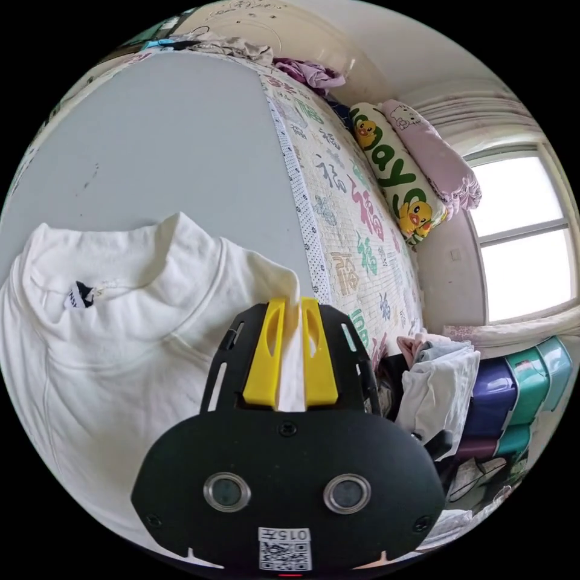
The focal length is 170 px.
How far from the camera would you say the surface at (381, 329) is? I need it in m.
Roughly 0.384 metres.
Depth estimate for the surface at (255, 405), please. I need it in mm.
Roughly 61 millimetres.
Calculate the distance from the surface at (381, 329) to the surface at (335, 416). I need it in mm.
Roughly 398 millimetres.
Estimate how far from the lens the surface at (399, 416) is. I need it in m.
Roughly 0.294 metres.
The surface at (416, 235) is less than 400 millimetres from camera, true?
No.
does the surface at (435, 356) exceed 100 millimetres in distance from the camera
Yes.
